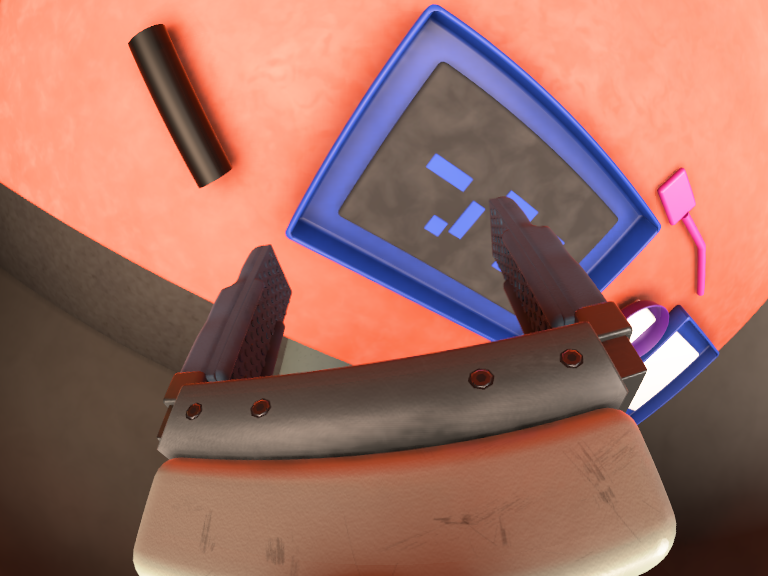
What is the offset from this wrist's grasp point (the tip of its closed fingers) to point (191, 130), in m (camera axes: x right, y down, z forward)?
(-0.229, -0.170, 0.195)

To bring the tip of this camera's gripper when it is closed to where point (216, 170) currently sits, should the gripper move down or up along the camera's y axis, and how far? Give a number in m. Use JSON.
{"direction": "up", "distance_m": 0.127}

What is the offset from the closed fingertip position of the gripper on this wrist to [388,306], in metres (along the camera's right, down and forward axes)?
(0.008, 0.048, 0.423)

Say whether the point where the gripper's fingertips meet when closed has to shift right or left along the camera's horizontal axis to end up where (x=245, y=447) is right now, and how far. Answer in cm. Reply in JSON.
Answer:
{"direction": "left", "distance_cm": 2.6}

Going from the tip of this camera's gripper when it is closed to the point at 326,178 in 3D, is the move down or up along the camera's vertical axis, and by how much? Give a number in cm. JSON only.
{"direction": "up", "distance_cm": 12.4}

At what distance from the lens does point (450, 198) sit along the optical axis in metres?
0.442

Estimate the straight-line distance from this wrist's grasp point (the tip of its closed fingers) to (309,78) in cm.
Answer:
32.6

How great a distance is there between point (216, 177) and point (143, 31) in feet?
0.707

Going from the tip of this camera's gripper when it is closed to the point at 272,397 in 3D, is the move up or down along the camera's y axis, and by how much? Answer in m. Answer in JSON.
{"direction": "down", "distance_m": 0.040}

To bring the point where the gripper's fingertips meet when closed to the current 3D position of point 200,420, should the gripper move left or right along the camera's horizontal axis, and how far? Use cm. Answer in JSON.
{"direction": "left", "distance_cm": 3.9}

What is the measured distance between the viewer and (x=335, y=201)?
0.458 m

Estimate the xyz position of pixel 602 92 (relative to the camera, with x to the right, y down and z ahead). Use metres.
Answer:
(0.294, -0.263, 0.360)

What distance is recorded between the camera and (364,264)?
48.5cm

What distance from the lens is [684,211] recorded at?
0.445m

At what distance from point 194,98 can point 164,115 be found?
4.2cm

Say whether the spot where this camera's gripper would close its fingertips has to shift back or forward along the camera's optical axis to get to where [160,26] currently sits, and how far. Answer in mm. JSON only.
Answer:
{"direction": "forward", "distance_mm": 124}

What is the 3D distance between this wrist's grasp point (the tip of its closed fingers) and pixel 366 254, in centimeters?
35.5

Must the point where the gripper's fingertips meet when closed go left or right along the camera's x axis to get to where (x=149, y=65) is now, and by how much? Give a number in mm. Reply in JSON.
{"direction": "left", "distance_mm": 273}

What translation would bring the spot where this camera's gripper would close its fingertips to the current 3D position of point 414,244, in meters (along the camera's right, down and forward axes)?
(0.042, -0.042, 0.331)

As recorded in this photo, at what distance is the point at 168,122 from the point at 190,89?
48mm
